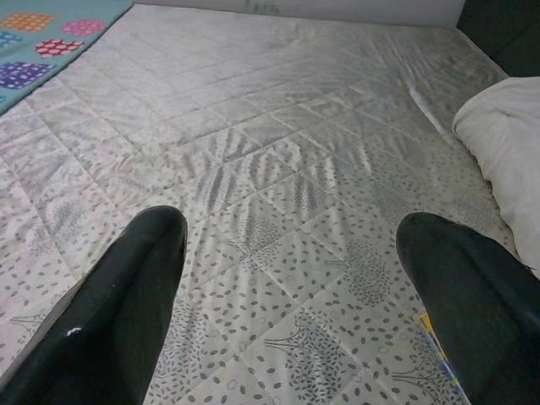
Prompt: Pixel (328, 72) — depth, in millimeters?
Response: About 985 mm.

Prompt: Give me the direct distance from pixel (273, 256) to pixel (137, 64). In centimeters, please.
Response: Best guess: 74.2 cm.

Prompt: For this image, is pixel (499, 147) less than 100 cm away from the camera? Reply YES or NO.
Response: YES

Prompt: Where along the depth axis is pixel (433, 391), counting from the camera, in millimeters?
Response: About 387 mm.

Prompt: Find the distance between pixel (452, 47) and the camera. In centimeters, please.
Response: It's about 118.3 cm away.

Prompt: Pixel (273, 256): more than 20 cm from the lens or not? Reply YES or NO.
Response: YES

